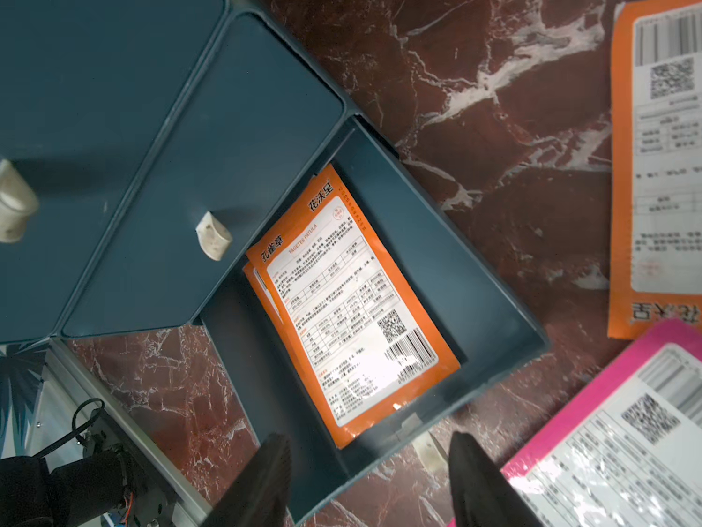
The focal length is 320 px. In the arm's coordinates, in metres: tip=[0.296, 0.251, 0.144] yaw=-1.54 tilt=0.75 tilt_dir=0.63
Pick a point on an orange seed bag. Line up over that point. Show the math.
Orange seed bag: pixel (684, 186)
Where the gripper would land: (460, 376)
Error right in the image ~ 0.116 m
Error up in the image ~ 0.097 m
Image right, in the arm's axes = (cos(yaw), sin(yaw)) = (cos(-1.54), sin(-1.54)) = (0.031, -1.000)
Image up, in the arm's axes = (-sin(yaw), cos(yaw)) = (1.000, 0.031)
Move = error right * image right + error up * image up = 0.116 * (0.031, -1.000) + 0.097 * (1.000, 0.031) = (0.101, -0.113) m
Target = tip + move = (0.296, 0.251) + (0.101, -0.113) = (0.397, 0.138) m
Distance to move = sqrt(0.101**2 + (-0.113)**2) = 0.152 m
Lined up already (within 0.02 m)? 0.152 >= 0.02, so no
